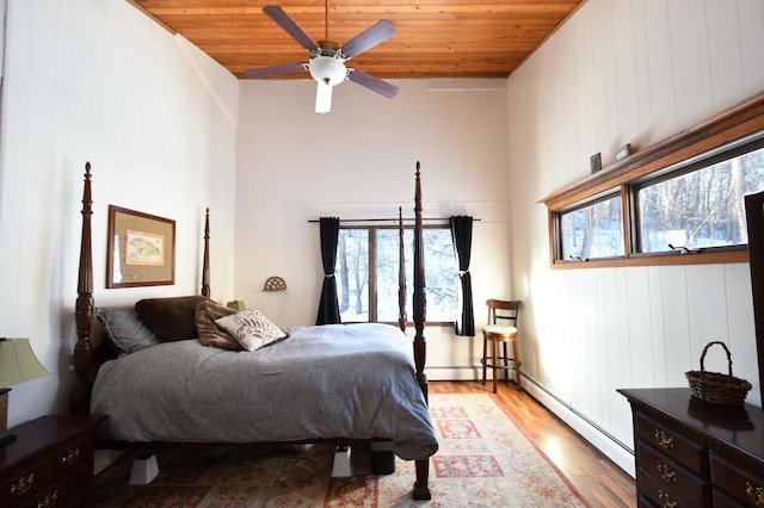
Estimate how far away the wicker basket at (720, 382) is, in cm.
141.4
